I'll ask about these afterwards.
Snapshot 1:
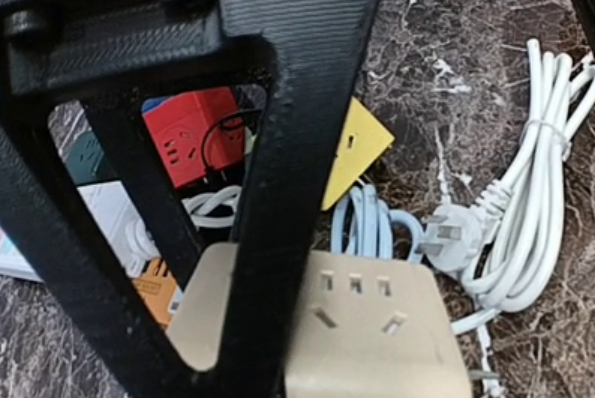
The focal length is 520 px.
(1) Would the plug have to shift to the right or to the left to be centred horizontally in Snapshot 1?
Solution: left
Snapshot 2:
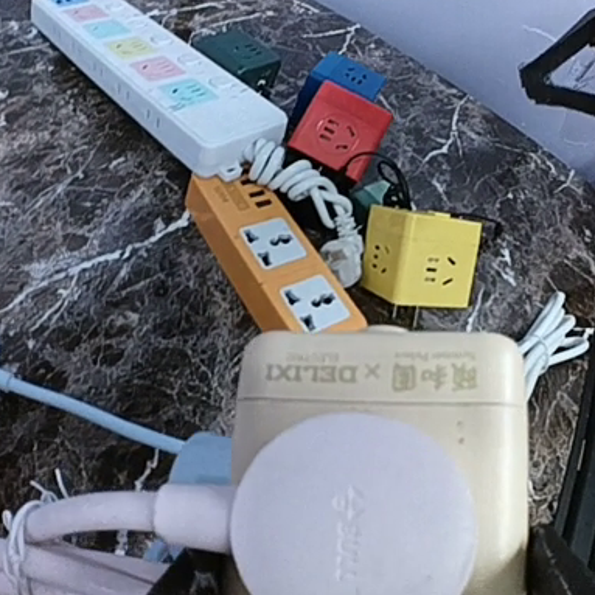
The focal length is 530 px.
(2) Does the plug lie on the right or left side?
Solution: right
